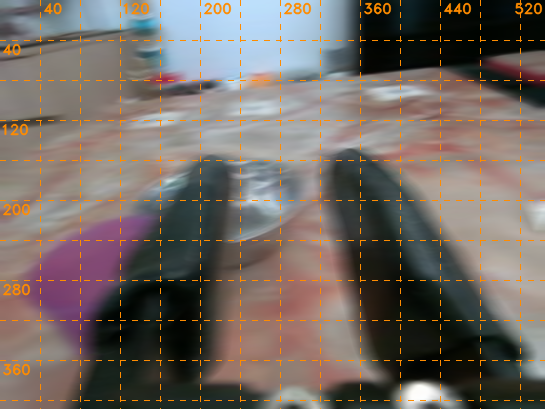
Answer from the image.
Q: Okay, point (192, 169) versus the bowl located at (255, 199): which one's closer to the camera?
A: The nearer to the camera, of point (192, 169) and the bowl located at (255, 199), is point (192, 169).
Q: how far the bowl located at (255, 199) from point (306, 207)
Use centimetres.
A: The 3D distance between the bowl located at (255, 199) and point (306, 207) comes to 5.1 cm.
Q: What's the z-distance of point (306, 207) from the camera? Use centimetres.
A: Point (306, 207) sits 34.5 cm from the camera.
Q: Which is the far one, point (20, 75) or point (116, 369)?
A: For point (20, 75) versus point (116, 369), the deeper object is point (20, 75).
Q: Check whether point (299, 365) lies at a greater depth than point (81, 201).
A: Nope.
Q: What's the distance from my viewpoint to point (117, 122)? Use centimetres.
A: Point (117, 122) has a depth from the camera of 77.7 cm.
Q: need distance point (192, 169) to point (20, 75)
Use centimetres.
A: The distance from point (192, 169) to point (20, 75) is 105.2 cm.
